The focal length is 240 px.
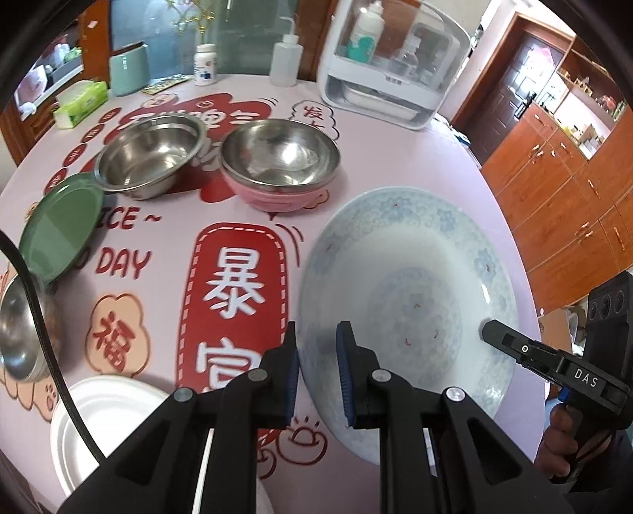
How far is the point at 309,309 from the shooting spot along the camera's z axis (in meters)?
0.125

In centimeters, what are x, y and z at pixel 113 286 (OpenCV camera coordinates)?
(-19.9, 1.8, 18.0)

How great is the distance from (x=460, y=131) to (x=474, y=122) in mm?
260

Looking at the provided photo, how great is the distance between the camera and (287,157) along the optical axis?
24.5cm

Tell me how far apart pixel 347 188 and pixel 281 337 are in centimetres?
20.5

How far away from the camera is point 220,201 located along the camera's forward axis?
0.250 meters

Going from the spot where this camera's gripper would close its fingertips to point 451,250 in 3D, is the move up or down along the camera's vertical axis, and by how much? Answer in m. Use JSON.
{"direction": "up", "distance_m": 0.049}

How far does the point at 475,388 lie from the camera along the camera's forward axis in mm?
134

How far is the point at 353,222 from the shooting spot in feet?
0.462

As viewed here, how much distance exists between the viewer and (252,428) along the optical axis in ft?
0.188

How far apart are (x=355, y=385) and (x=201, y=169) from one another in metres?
0.297

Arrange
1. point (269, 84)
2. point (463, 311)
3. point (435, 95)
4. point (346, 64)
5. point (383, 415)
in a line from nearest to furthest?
point (383, 415)
point (463, 311)
point (346, 64)
point (435, 95)
point (269, 84)

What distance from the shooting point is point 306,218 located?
0.265m

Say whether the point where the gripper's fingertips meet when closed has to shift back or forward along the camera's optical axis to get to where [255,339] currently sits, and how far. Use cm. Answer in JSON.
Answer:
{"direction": "forward", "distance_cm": 6.5}

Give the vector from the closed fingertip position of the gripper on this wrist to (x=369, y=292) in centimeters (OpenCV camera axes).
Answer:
(3.3, -2.0, 1.5)

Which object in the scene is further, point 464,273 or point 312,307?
point 464,273

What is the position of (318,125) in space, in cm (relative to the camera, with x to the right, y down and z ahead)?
(0.6, -24.2, 36.3)

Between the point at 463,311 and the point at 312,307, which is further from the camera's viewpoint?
the point at 463,311

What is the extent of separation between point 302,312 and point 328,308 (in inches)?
0.85

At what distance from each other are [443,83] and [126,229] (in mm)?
578

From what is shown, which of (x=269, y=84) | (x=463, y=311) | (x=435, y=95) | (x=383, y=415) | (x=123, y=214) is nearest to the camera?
(x=383, y=415)

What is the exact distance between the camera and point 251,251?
23.2 cm

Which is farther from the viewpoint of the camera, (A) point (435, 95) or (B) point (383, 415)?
(A) point (435, 95)

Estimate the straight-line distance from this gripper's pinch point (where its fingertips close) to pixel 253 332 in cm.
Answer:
8.7

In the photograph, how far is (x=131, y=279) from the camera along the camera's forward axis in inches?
7.43

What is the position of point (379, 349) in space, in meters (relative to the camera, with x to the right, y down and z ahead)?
(0.039, 0.049, 0.138)

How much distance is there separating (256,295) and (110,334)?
15.2 cm
